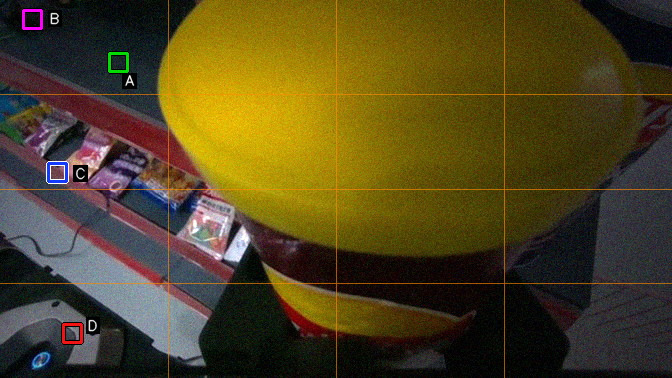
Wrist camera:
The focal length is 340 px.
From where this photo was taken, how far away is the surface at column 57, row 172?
Approx. 960 mm.
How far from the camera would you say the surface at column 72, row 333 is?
Approx. 350 mm.
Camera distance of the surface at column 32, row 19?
Approx. 577 mm.
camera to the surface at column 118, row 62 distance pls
Approx. 489 mm.
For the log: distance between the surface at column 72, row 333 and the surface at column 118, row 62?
Approx. 358 mm.
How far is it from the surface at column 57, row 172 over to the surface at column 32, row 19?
Approx. 523 mm.
